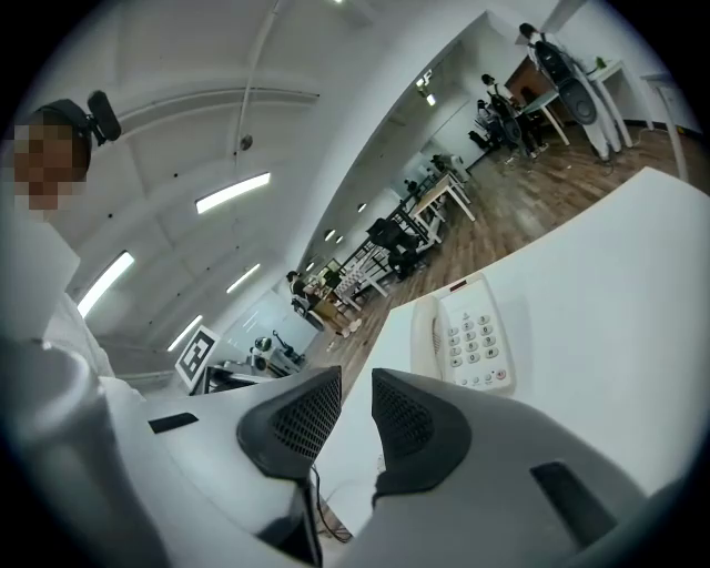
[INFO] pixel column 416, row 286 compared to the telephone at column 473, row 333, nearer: the telephone at column 473, row 333
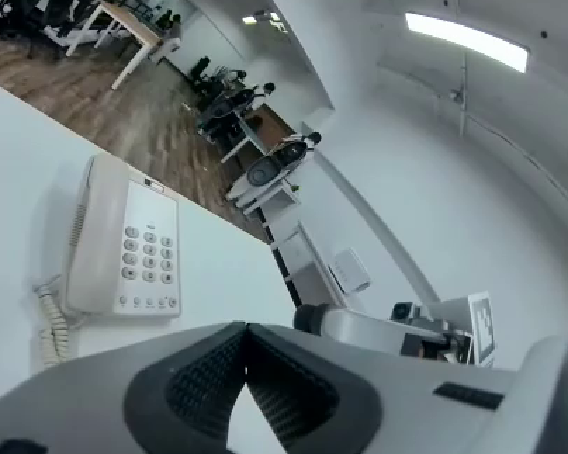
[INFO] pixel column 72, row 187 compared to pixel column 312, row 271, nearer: pixel column 72, row 187
